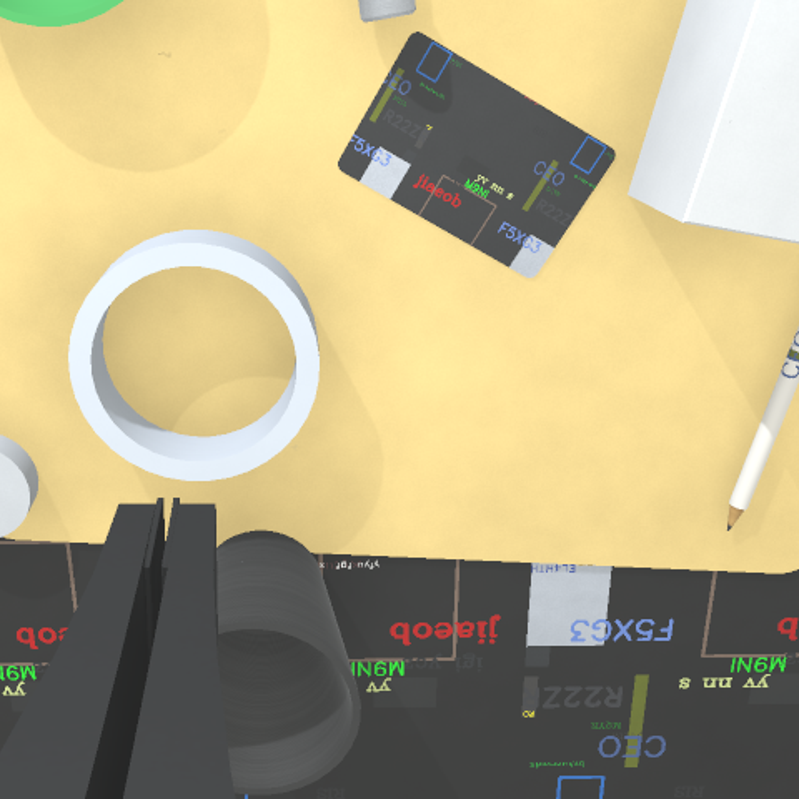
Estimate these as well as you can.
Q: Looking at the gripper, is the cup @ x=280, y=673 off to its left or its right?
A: Right
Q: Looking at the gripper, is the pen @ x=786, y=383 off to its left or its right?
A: Right
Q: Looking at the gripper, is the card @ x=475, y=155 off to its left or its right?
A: Right
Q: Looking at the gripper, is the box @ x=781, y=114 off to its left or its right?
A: Right
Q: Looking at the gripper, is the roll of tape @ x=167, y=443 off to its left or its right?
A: Left
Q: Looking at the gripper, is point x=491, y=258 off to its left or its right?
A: Right
